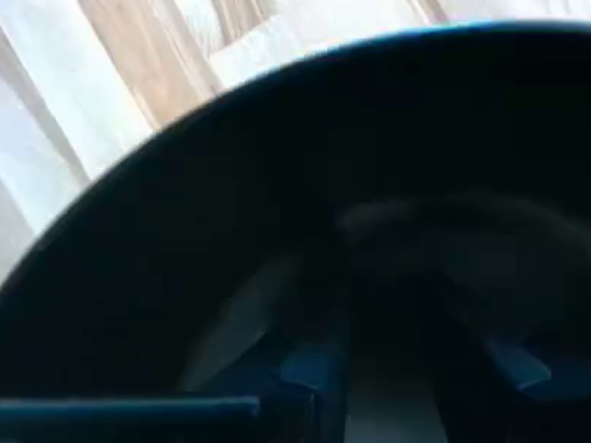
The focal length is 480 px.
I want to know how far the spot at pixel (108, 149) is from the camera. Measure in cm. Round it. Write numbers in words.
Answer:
Twenty-six centimetres.
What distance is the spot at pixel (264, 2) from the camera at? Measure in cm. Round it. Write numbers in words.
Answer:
Twenty-two centimetres.
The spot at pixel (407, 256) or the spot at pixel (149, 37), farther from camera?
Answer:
The spot at pixel (149, 37).
